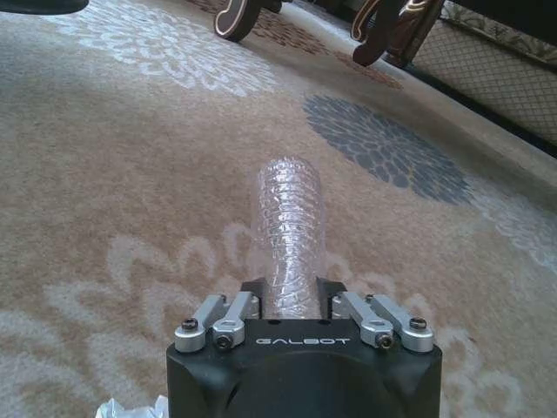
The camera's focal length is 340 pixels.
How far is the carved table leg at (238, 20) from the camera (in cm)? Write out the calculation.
Real size ≈ 10.5 cm
Opposite edges: (214, 20), (256, 20)
Size in pixels = 256 - 214 = 42 px
Depth = focal length * real size / size in pixels = 340 * 10.5 / 42 = 85.0 cm
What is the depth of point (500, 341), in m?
0.34
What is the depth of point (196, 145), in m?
0.40
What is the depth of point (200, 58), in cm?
65.5
